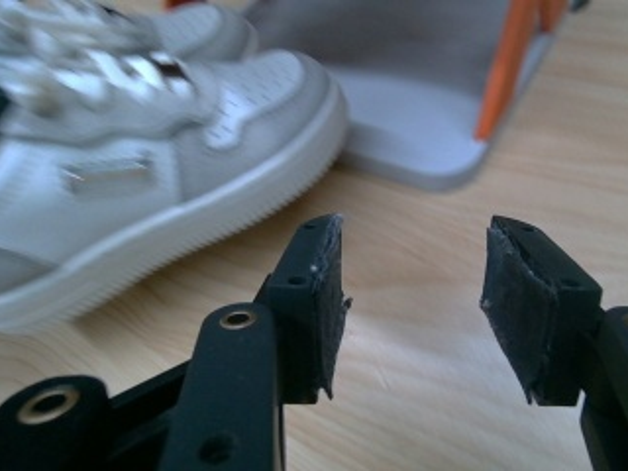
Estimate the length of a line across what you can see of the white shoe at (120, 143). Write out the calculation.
Actual size ≈ 6.6 cm
Opposite edges: (83, 71), (179, 255)
Size in the image = √((179 - 83)² + (255 - 71)²) = 208 px
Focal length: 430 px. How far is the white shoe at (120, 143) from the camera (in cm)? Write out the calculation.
Distance from the camera = focal length × actual size / size in the image = 430 × 6.6 / 208 = 13.6 cm
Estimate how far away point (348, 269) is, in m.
0.189
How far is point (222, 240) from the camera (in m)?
0.210
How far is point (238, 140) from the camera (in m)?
0.149
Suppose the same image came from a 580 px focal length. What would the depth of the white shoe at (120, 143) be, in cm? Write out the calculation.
Distance from the camera = focal length × actual size / size in the image = 580 × 6.6 / 208 = 18.4 cm
